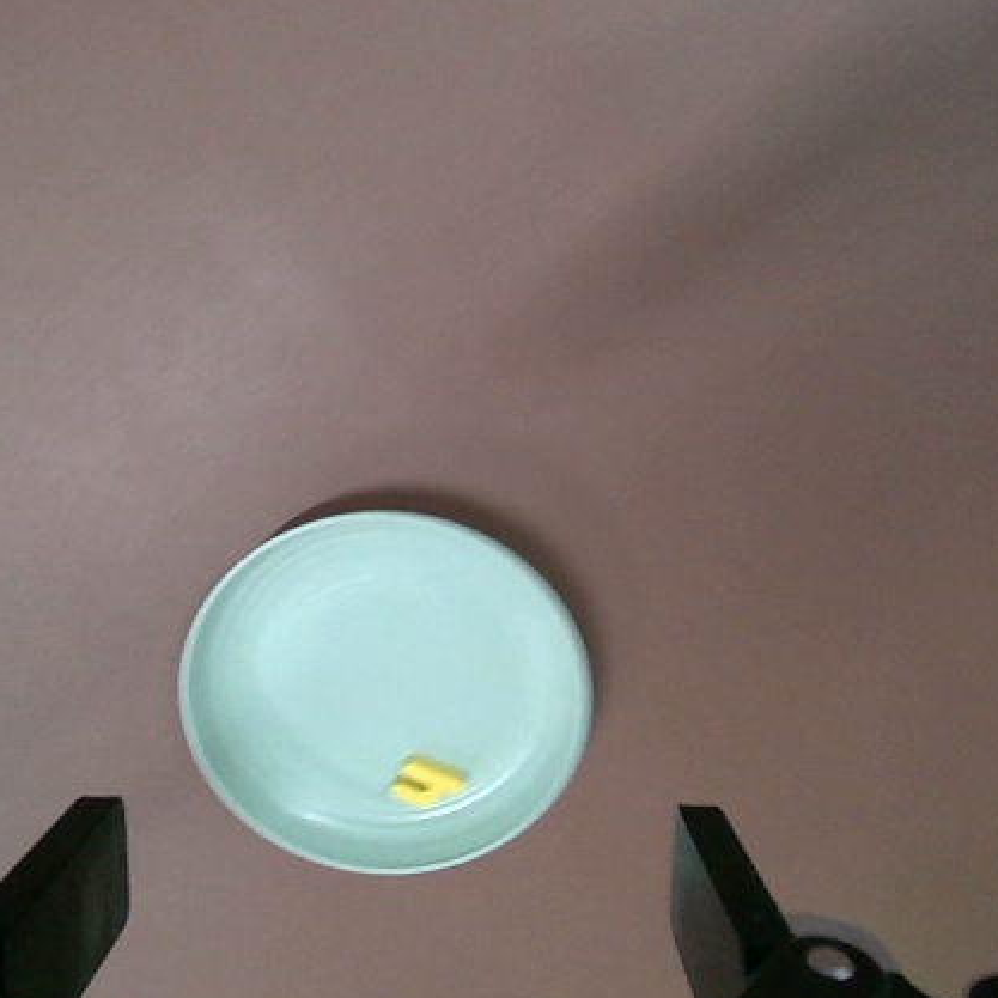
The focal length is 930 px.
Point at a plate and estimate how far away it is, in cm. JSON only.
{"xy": [388, 680], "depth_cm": 47.2}
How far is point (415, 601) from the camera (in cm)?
45.8
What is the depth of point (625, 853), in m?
0.508
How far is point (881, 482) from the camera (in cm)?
44.2
